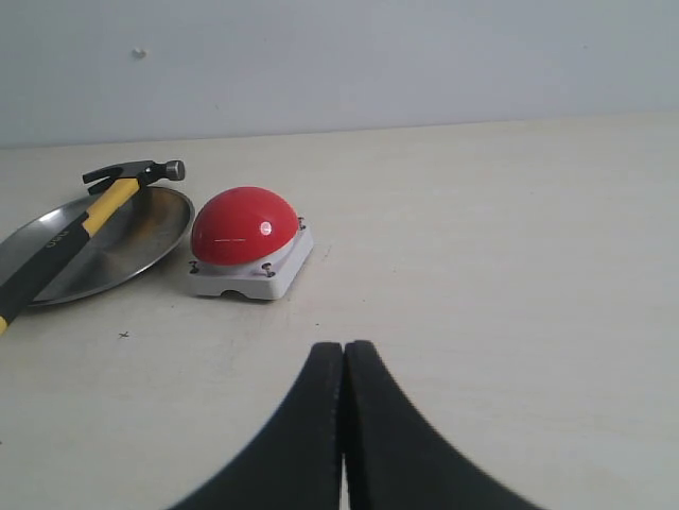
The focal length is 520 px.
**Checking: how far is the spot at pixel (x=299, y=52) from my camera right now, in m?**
about 0.673m

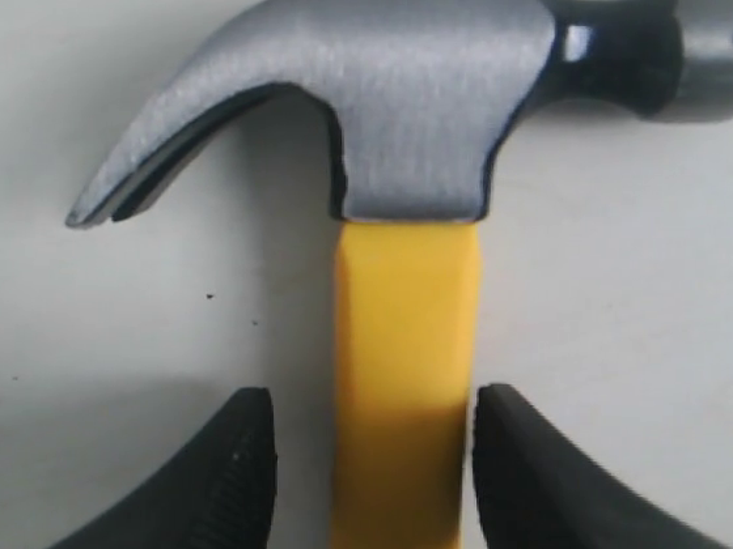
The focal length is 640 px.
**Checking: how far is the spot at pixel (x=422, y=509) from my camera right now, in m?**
about 0.105m

